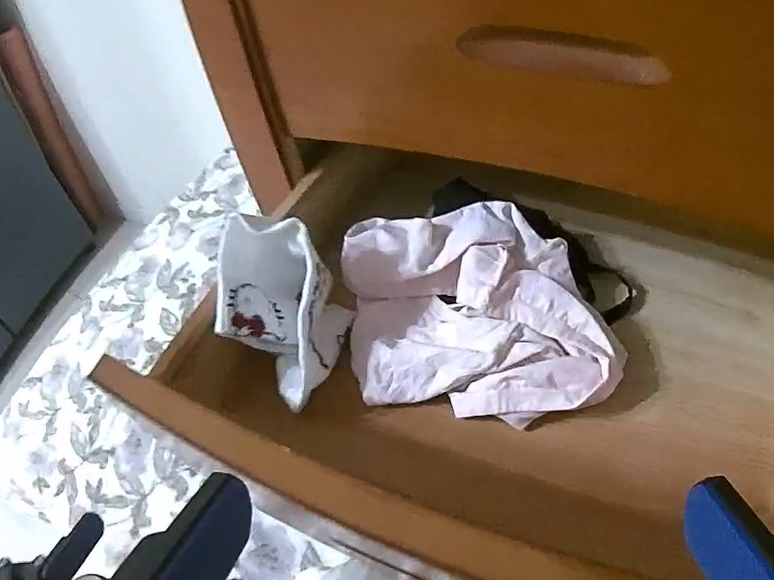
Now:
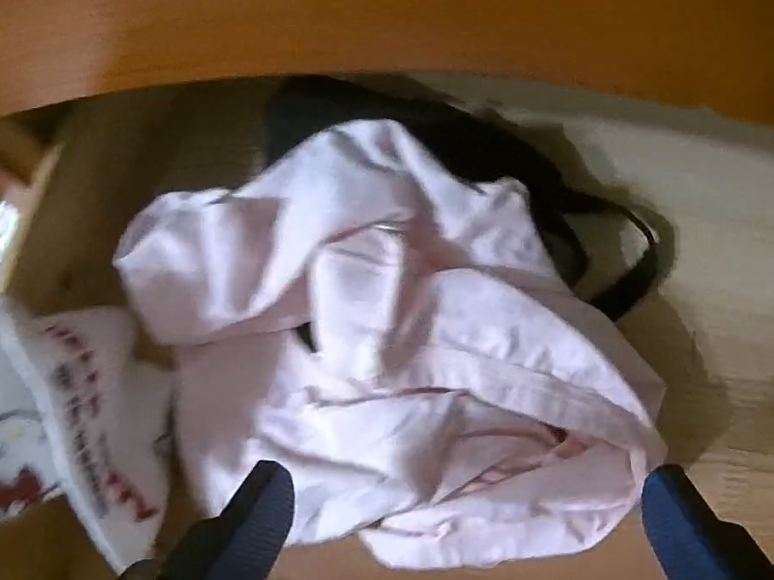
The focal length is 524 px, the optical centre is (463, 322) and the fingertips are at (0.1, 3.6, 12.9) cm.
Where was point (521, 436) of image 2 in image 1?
[548, 346]
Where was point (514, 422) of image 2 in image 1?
[545, 339]
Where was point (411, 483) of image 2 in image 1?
[491, 356]
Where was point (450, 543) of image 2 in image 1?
[503, 395]
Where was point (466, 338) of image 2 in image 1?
[529, 300]
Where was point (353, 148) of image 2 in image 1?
[491, 211]
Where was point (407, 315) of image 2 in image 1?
[504, 282]
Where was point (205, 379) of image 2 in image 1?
[375, 314]
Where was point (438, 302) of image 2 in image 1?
[519, 281]
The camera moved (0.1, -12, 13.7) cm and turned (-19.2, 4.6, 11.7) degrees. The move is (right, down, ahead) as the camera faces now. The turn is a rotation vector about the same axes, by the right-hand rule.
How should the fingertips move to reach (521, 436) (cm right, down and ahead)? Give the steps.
In image 1: (548, 346)
Lens distortion: small
Without the rotation = (548, 346) rotated by (19.2, -4.6, -11.7) degrees = (493, 153)
Shift in y = 153 - 436 = -283 px
Pixels from centre = 153 - 322 = -169 px
Depth = (focal length * move down - pixels from centre * move ahead) / shift = (524 * (-12) - (-169) * 13.7) / (-283) = (-6288 - (-2315.3)) / (-283) = -3972.7 / (-283) = 14.0 cm
Right of the camera = (x - centre x) * depth / focal length = (521 - 463) * 14.0 / 524 = 1.5 cm
Down from the camera = (y - centre y) * depth / focal length = (436 - 322) * 14.0 / 524 = 3.0 cm
Offset = (right, down, depth) - fingertips = (1.5, 3.0, 14.0) - (0.1, 3.6, 12.9) = (1.4, -0.6, 1.1) cm
Between the fingers? maybe
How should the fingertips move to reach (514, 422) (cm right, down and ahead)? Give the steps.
In image 1: (545, 339)
Lens distortion: small
Without the rotation = (545, 339) rotated by (19.2, -4.6, -11.7) degrees = (489, 146)
Shift in y = 146 - 422 = -276 px
Pixels from centre = 146 - 322 = -176 px
Depth = (focal length * move down - pixels from centre * move ahead) / shift = (524 * (-12) - (-176) * 13.7) / (-276) = (-6288 - (-2411.2)) / (-276) = -3876.8 / (-276) = 14.0 cm
Right of the camera = (x - centre x) * depth / focal length = (514 - 463) * 14.0 / 524 = 1.4 cm
Down from the camera = (y - centre y) * depth / focal length = (422 - 322) * 14.0 / 524 = 2.7 cm
Offset = (right, down, depth) - fingertips = (1.4, 2.7, 14.0) - (0.1, 3.6, 12.9) = (1.3, -0.9, 1.1) cm
Between the fingers? maybe
